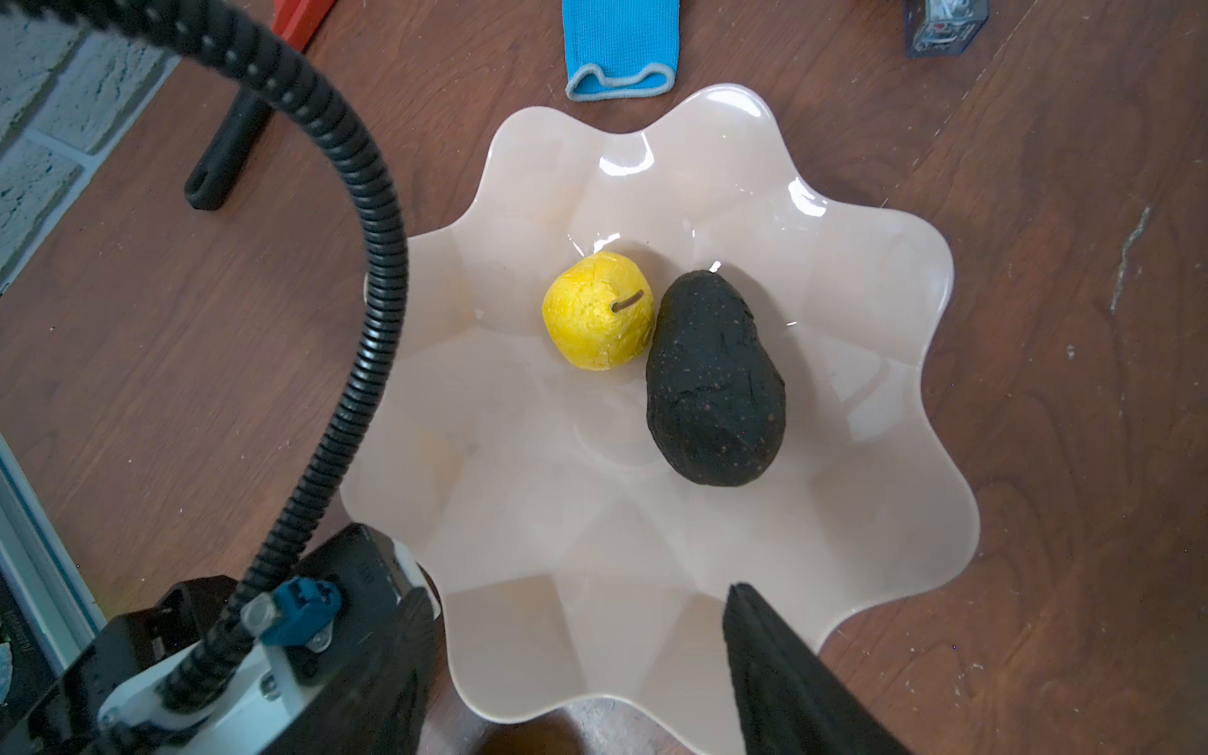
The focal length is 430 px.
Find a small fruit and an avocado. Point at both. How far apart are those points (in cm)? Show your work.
Small fruit: pixel (598, 307), depth ≈ 19.1 cm
Avocado: pixel (715, 384), depth ≈ 16.8 cm
Gap across the image ≈ 5.5 cm
Depth gap = 19.1 - 16.8 = 2.3 cm
Straight-line distance = √(gap across the image² + depth gap²) = √(5.5² + 2.3²) = 6.0 cm
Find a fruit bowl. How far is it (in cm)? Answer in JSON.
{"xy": [585, 557], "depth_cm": 20.2}
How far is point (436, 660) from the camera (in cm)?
23.3
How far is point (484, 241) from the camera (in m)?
0.228
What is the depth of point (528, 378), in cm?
24.4
